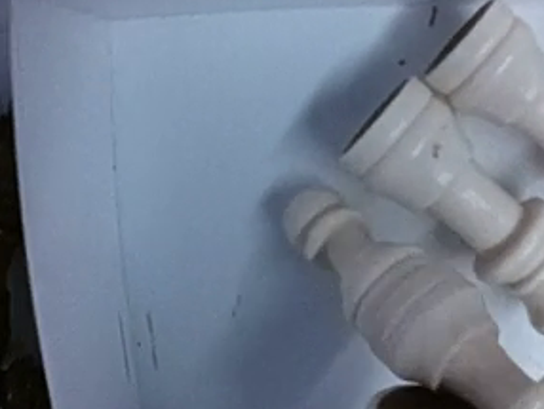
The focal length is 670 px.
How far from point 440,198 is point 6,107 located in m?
0.081

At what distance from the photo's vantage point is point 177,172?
0.385 ft

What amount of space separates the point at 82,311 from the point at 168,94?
39 mm

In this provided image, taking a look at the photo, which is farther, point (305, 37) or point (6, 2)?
point (305, 37)

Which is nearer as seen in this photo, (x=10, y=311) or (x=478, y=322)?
(x=478, y=322)

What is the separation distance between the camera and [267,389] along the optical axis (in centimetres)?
12.2

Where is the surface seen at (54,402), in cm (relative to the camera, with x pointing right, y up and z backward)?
(-3.2, -2.8, -9.3)

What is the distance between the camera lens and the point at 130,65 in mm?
115

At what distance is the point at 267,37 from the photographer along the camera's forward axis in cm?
11.1

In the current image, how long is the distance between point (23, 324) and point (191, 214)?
0.042m

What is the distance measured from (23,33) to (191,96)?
0.117 ft

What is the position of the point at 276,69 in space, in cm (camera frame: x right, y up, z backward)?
(0.1, 2.3, -11.2)

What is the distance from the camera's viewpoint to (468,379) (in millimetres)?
84

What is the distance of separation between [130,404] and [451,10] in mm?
91

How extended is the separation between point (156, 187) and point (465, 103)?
0.181 feet

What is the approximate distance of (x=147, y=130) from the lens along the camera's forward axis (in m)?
0.117

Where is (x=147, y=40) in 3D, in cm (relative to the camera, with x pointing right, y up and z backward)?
(-2.2, 2.8, -11.4)

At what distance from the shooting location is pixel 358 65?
110 mm

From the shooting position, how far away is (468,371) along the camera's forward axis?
84 mm

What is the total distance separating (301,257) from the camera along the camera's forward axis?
0.376 feet
